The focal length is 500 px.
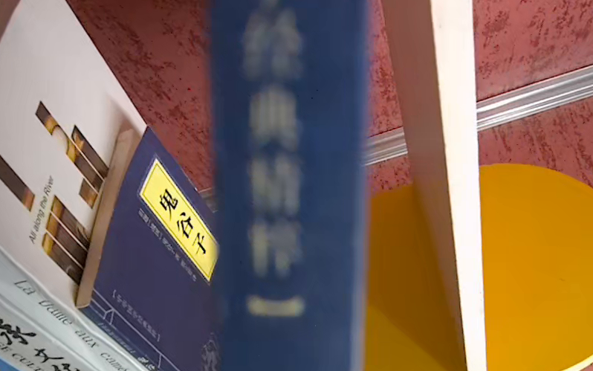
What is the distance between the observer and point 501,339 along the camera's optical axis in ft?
1.17

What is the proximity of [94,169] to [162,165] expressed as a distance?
51 mm

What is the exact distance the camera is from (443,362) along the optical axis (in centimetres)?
35.7

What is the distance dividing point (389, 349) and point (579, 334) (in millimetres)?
133

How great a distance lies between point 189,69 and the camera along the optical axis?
0.68 m

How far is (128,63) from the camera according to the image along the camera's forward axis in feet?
2.13

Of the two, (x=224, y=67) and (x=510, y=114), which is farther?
(x=510, y=114)

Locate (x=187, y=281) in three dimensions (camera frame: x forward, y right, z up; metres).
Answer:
(0.349, -0.077, -0.065)

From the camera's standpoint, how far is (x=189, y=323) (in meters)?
0.34

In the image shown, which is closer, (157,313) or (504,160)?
(157,313)

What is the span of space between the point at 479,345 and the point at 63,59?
291 millimetres

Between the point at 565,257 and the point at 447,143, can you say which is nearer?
the point at 447,143

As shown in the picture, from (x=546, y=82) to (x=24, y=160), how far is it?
2.737 ft

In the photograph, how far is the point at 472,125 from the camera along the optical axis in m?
0.19

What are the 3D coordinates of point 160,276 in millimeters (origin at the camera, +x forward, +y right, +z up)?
(318, -88, -56)

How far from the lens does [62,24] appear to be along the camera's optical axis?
1.027 ft

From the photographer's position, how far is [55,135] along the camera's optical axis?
275 millimetres

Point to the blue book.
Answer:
(292, 305)
